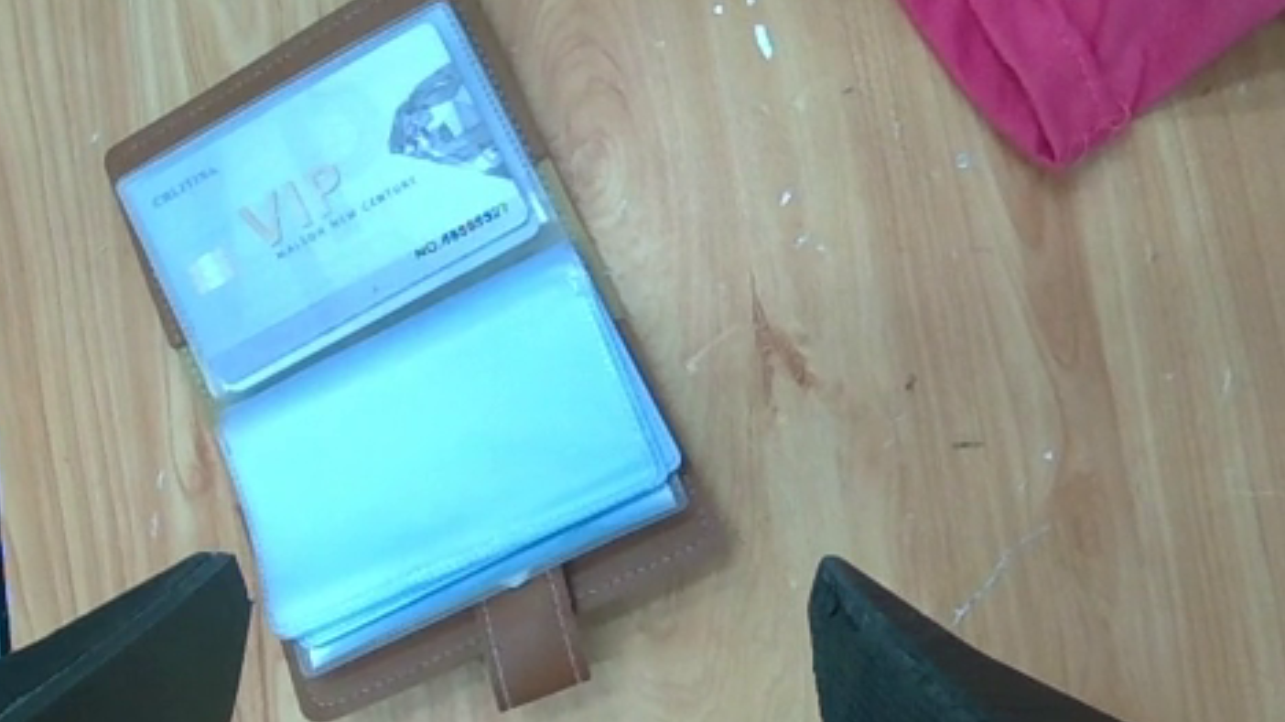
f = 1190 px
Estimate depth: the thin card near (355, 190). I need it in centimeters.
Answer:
Roughly 28.1 cm.
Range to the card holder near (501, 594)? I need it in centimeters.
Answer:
About 25.9 cm from the camera.
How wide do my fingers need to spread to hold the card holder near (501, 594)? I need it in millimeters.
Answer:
About 97 mm.
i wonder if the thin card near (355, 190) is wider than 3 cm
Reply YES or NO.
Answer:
YES.
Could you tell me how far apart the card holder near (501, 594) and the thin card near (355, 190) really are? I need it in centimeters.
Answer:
approx 10.2 cm
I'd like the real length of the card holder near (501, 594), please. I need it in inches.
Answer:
That's around 6.6 in.
